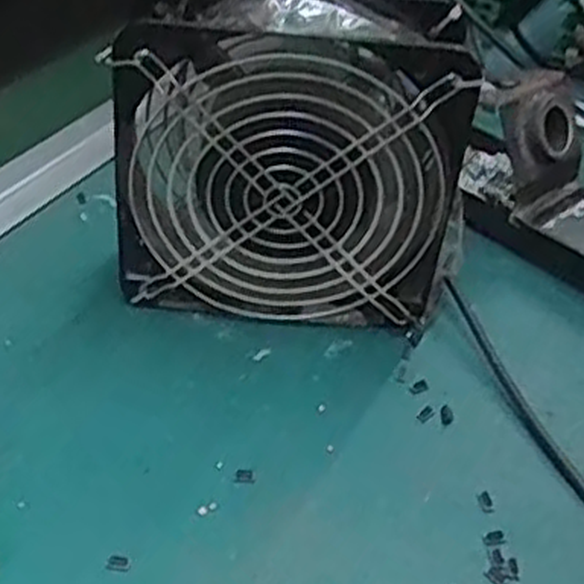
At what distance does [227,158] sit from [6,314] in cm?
14.1

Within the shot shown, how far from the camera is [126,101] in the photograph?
377mm

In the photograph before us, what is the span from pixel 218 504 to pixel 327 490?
4.7 centimetres

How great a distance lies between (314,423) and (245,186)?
0.109 metres

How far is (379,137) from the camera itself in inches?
14.98

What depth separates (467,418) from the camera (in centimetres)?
41.2

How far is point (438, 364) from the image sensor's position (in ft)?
1.431

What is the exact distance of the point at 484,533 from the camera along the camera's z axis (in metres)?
0.368

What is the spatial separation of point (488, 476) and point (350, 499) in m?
0.061

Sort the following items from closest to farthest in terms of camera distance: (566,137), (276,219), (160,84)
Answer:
(160,84) < (276,219) < (566,137)

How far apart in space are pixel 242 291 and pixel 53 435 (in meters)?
0.112

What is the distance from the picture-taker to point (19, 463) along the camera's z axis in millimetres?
371

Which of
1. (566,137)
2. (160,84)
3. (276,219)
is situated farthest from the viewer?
(566,137)

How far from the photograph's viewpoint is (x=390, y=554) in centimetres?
35.5

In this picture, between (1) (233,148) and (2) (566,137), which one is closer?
(1) (233,148)

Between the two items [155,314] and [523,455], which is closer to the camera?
[523,455]

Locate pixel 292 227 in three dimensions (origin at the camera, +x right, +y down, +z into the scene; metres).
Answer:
(0.000, -0.029, 0.410)

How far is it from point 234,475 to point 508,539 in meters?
0.112

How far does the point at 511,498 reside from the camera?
380 mm

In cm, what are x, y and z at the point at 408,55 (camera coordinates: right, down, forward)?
(4.6, -9.4, 36.1)

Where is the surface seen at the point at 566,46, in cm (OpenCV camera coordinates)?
(19.8, -17.7, 65.8)

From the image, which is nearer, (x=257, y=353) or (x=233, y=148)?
(x=233, y=148)

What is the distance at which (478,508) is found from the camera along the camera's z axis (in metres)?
0.377
